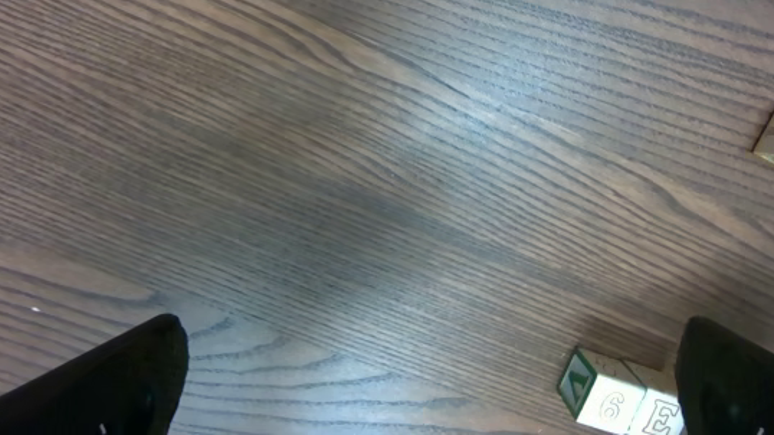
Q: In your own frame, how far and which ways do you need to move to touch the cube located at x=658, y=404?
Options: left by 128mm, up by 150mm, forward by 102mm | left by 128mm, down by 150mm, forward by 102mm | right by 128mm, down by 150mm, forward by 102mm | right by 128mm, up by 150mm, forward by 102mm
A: right by 128mm, down by 150mm, forward by 102mm
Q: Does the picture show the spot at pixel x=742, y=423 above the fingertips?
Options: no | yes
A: no
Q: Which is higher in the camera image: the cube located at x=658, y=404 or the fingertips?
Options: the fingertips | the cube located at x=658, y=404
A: the fingertips
